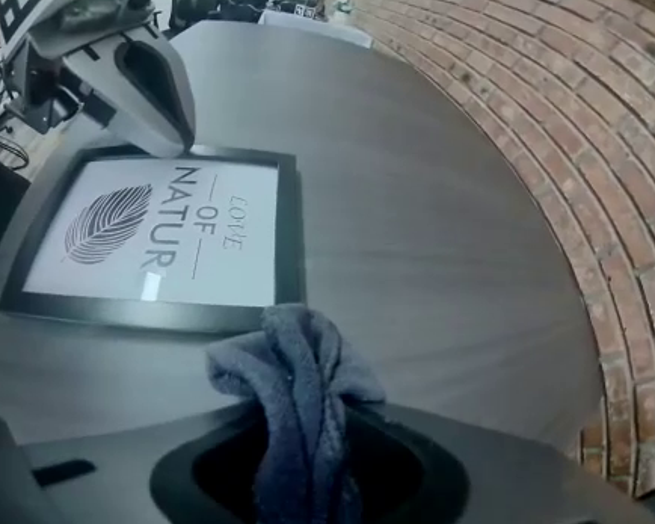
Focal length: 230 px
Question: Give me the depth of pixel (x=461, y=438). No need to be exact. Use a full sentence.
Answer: Relative to the camera, pixel (x=461, y=438) sits at a depth of 13 cm.

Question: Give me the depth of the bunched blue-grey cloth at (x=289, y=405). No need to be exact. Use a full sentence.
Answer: Relative to the camera, the bunched blue-grey cloth at (x=289, y=405) sits at a depth of 8 cm.

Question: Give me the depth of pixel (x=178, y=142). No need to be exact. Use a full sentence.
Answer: Relative to the camera, pixel (x=178, y=142) sits at a depth of 14 cm.

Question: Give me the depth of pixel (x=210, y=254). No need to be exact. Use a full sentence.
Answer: Relative to the camera, pixel (x=210, y=254) sits at a depth of 13 cm.

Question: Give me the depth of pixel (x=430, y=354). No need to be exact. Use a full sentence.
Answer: Relative to the camera, pixel (x=430, y=354) sits at a depth of 15 cm.

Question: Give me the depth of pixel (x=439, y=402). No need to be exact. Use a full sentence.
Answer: Relative to the camera, pixel (x=439, y=402) sits at a depth of 14 cm.

